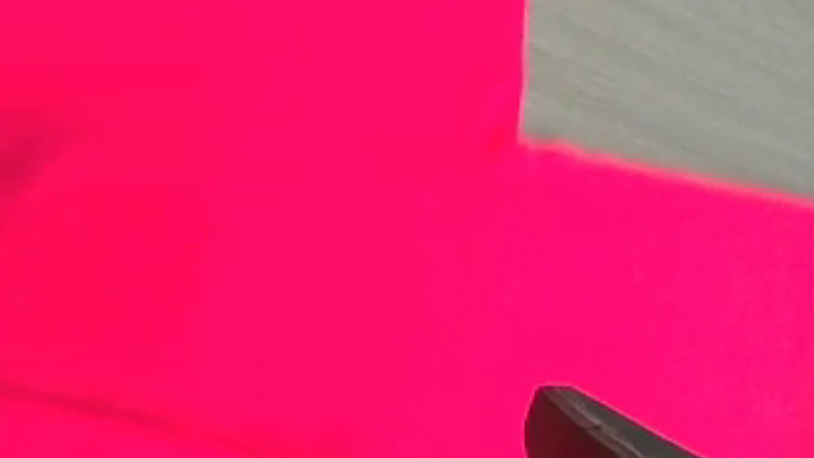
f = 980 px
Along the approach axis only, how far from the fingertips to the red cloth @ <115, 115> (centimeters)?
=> roughly 11.1 centimeters
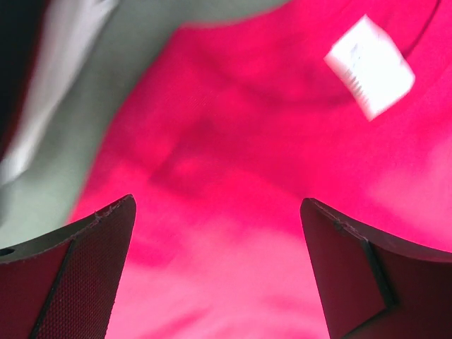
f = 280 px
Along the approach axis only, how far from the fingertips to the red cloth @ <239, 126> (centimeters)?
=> roughly 3.4 centimeters
